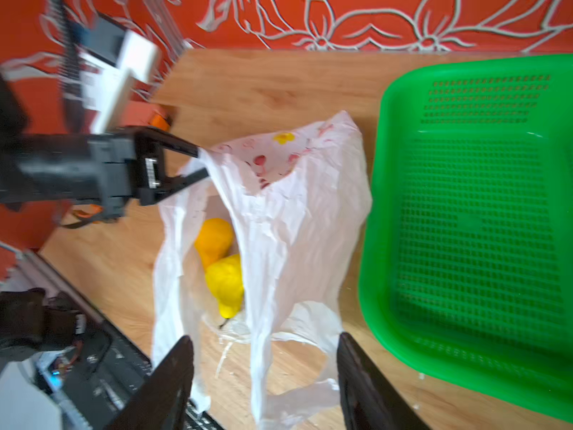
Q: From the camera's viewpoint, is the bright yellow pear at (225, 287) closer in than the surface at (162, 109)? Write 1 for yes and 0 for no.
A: 1
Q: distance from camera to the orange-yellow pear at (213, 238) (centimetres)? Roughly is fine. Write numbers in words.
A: thirty-nine centimetres
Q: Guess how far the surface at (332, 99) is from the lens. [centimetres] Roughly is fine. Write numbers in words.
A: fifty-one centimetres
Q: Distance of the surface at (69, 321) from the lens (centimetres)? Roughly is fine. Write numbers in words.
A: forty-one centimetres
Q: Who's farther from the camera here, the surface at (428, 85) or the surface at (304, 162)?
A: the surface at (428, 85)
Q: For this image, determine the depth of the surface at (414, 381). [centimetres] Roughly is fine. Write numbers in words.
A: thirty-one centimetres
